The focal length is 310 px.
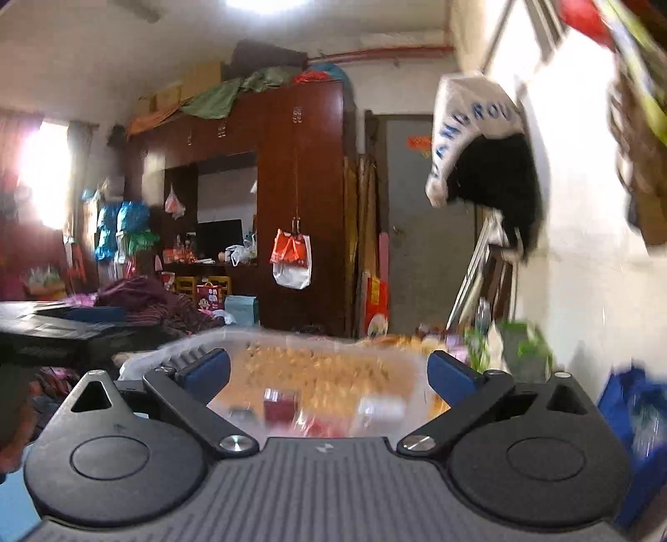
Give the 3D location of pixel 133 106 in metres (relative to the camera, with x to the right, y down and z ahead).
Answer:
(-2.618, -2.303, 3.071)

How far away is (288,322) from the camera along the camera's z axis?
8.719ft

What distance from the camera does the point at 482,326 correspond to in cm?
143.3

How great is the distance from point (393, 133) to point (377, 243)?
103.2cm

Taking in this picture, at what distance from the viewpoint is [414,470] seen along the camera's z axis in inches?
1.89

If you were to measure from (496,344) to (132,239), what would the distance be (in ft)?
10.585

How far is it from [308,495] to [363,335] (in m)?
2.657

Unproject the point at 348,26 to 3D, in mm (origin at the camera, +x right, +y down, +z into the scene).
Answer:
(195, -2563, 2381)

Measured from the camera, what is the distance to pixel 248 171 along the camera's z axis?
10.131 feet

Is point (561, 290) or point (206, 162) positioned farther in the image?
point (206, 162)

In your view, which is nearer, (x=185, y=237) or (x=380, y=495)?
(x=380, y=495)

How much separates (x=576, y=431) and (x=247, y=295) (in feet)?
9.209

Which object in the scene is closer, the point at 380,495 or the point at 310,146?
the point at 380,495

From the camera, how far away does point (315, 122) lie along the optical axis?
2393 millimetres

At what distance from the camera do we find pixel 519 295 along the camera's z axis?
1291 mm

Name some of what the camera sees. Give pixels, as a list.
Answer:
- blue bag (638, 417)

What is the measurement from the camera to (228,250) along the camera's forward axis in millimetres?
2875

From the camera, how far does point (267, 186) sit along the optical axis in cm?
257.9
